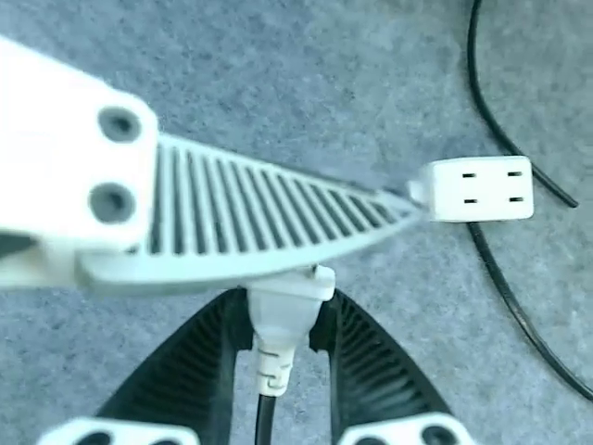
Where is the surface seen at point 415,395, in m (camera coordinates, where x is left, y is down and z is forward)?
(-0.023, 0.036, 0.086)

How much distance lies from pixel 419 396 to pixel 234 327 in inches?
1.91

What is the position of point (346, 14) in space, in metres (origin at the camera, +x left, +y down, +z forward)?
(-0.019, -0.102, 0.205)

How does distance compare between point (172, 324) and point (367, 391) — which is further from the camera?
point (172, 324)

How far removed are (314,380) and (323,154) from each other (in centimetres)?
11.0

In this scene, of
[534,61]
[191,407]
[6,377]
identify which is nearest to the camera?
[191,407]

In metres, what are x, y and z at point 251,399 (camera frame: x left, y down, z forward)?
(0.026, 0.083, 0.199)

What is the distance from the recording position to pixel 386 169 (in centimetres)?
20.7

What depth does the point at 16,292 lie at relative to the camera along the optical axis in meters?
0.185

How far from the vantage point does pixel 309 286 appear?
0.359 feet

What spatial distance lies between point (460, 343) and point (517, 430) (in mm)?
56

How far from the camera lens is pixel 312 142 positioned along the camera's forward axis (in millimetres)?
202

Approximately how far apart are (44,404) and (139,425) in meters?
0.150

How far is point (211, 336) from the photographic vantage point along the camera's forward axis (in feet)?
0.336

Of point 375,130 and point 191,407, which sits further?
point 375,130

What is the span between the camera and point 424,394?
0.086 metres

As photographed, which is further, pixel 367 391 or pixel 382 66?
pixel 382 66

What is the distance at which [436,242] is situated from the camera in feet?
0.692

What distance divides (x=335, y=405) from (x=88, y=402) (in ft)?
0.508

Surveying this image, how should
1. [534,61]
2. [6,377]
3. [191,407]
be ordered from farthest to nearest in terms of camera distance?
[534,61]
[6,377]
[191,407]

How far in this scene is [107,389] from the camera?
7.54 inches

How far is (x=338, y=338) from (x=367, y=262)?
0.347 ft

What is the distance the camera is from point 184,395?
0.277 feet
